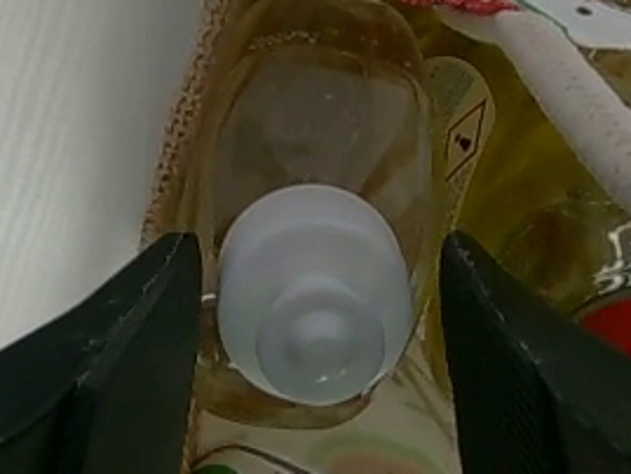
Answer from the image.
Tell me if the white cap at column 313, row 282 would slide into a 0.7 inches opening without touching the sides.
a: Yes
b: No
b
